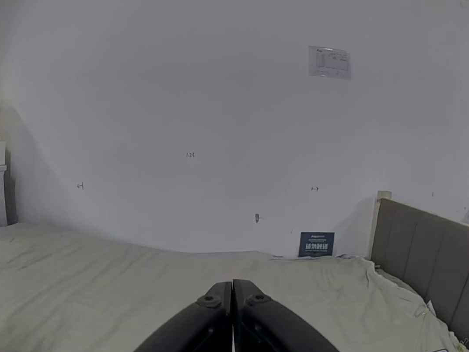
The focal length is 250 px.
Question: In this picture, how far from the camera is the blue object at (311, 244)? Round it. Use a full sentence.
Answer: The depth of the blue object at (311, 244) is 117 centimeters.

